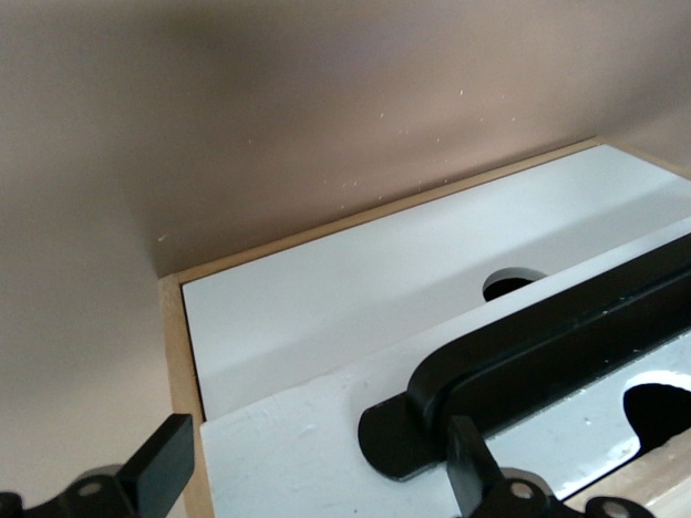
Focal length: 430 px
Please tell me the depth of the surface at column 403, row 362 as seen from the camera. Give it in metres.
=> 0.203 metres
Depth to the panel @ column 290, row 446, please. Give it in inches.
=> 7.0 inches
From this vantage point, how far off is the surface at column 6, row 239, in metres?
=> 0.211 metres
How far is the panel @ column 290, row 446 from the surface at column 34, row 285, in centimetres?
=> 16.6 centimetres
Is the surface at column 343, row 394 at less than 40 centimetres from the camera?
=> yes
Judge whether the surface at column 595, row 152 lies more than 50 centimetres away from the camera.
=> no
